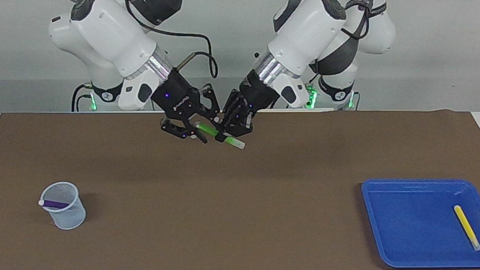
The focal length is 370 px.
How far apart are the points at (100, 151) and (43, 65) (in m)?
0.957
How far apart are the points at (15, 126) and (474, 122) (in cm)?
151.5
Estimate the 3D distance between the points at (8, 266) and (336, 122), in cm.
103.8
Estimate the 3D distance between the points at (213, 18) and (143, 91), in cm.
115.2
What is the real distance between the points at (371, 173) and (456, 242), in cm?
28.5
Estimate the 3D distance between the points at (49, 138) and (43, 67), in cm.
84.7
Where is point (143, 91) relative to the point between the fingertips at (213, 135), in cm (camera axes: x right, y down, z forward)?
-11.7, -5.6, -16.7
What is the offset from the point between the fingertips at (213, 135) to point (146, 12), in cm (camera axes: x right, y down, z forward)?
-11.2, -19.8, -15.8
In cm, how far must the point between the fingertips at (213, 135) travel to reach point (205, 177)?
28.2
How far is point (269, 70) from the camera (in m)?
0.693
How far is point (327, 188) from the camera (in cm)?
107.2
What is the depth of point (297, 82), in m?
0.714
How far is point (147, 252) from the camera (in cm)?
94.7
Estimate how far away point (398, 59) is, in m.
1.861
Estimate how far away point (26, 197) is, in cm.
103.2
